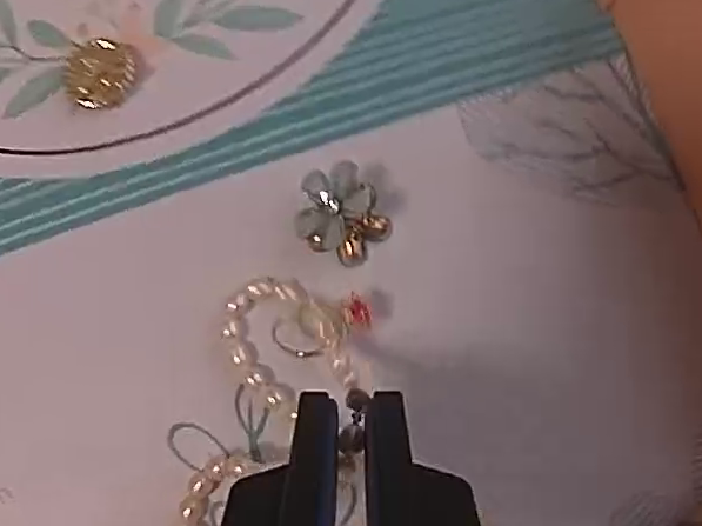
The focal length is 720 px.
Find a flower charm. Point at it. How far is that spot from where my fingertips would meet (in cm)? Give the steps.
Where the fingertips would meet: pixel (351, 401), depth: about 13.1 cm
Flower charm: pixel (342, 215), depth: about 17.2 cm
Ahead = object depth - fingertip depth = 17.2 - 13.1 = 4.1 cm
Right of the fingertips: about -0.2 cm
Down from the fingertips: about -3.4 cm
Straight-line distance = sqrt(ahead^2 + right^2 + down^2) = sqrt(4.1^2 + (-0.2)^2 + (-3.4)^2) = 5.3 cm
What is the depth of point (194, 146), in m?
0.176
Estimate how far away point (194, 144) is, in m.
0.176
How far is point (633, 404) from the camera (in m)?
0.161
